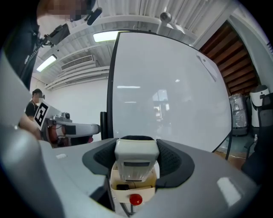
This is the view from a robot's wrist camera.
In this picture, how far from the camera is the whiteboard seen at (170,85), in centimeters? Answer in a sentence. The whiteboard seen at (170,85) appears at a camera distance of 25.0 centimeters.
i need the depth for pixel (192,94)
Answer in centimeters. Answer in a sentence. Pixel (192,94) has a depth from the camera of 25.9 centimeters.
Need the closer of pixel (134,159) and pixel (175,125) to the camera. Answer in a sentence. Between pixel (134,159) and pixel (175,125), the lens is nearest to pixel (134,159).
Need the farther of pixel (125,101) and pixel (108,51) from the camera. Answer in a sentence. Of the pair pixel (125,101) and pixel (108,51), the one farther out is pixel (108,51).
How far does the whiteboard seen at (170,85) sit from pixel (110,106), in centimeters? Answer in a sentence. Between pixel (110,106) and the whiteboard seen at (170,85), the distance is 25.5 centimeters.
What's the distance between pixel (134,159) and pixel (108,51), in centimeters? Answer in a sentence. Measured in 3D, the distance from pixel (134,159) to pixel (108,51) is 223.6 centimeters.
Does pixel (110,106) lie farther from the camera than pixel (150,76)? no
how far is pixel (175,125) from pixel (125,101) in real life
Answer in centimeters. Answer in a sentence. The segment joining pixel (125,101) and pixel (175,125) has a length of 21.1 centimeters.
